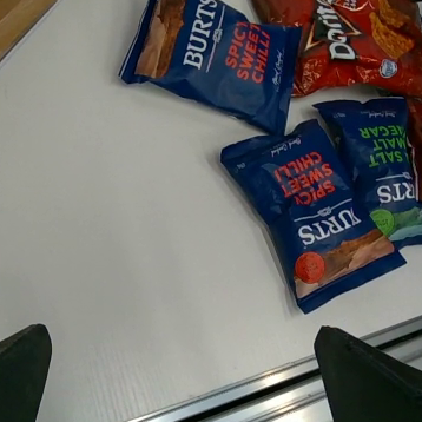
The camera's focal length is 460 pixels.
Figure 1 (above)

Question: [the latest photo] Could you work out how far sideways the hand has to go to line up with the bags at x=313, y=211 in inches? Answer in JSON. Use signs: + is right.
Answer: {"right_in": 4.8}

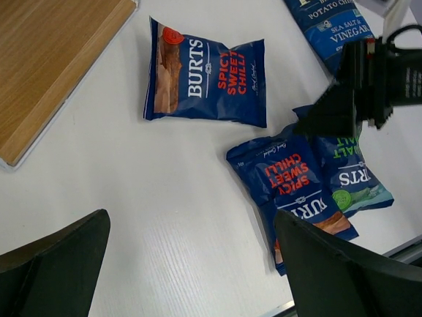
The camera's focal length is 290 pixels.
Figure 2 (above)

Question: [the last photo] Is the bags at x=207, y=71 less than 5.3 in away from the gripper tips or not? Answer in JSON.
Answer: {"answer": false}

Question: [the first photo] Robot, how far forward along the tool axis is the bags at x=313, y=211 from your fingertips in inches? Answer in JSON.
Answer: {"answer_in": 10.3}

